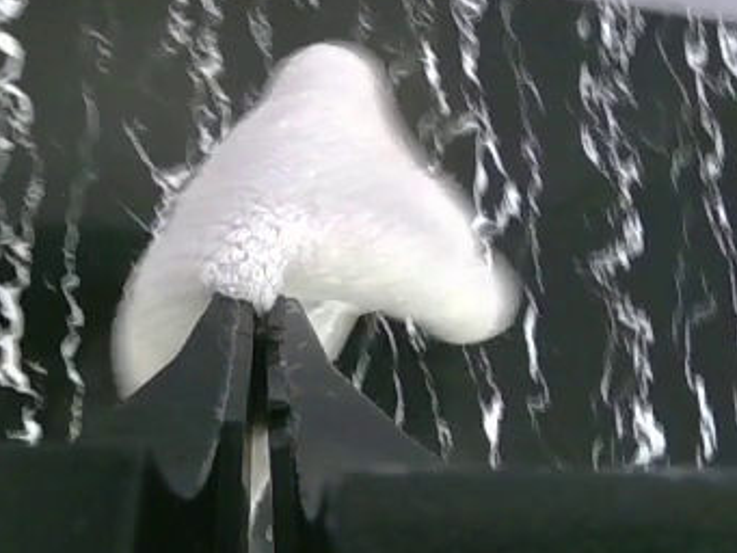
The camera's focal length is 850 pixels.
(1) What's the z-distance of pixel x=485, y=227 from the camera in mm? No need to be exact.
Solution: approximately 623 mm
(2) Based on this photo, what's the distance between pixel x=720, y=463 and pixel x=307, y=24 in mm? No need to be exact.
Solution: approximately 441 mm
(3) What depth would a depth sensor at the camera report for pixel x=31, y=33 in mm? No need to be exact.
Solution: approximately 523 mm
(4) Please compute the straight-line distance between pixel x=31, y=33 and pixel x=480, y=117. I need it in mm. No need to be exact.
Solution: approximately 330 mm
(5) I need the actual distance from pixel x=632, y=387 to pixel x=701, y=156, not the on-screen one. I need it in mm. No need to be exact.
Solution: approximately 209 mm
